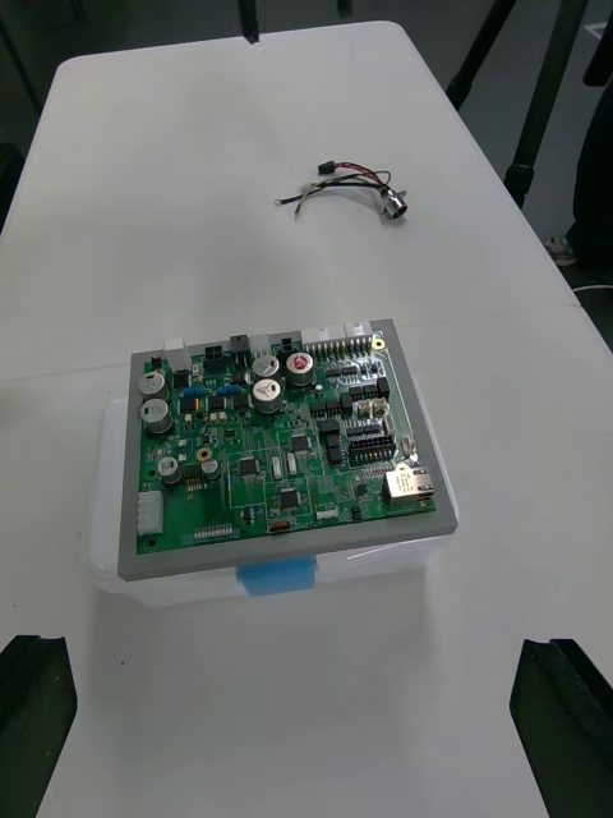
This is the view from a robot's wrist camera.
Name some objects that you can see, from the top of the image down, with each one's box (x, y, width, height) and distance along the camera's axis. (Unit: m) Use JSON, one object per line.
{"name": "black tripod", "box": [447, 0, 166, 208], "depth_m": 0.948}
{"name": "metal connector with wires", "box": [276, 161, 131, 59], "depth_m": 0.660}
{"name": "green circuit board", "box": [137, 334, 297, 219], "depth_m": 0.305}

